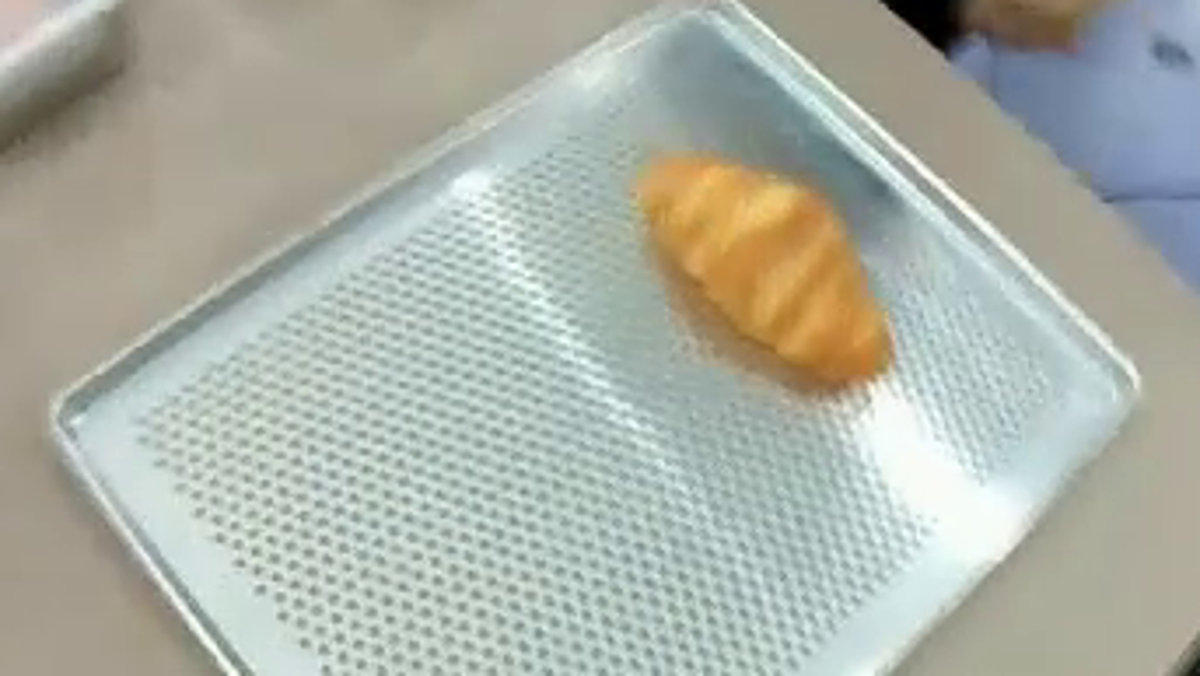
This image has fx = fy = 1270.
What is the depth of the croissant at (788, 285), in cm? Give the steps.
Actual span ≈ 13.9 cm
Edges: (661, 158), (879, 376)
Span in pixels = √((879 − 661)² + (376 − 158)²) = 308 px
Depth = focal length × actual span ÷ span in pixels = 1270 × 13.9 ÷ 308 = 57.3 cm
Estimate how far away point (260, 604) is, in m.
0.471
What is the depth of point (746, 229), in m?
0.540
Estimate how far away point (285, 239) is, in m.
0.545
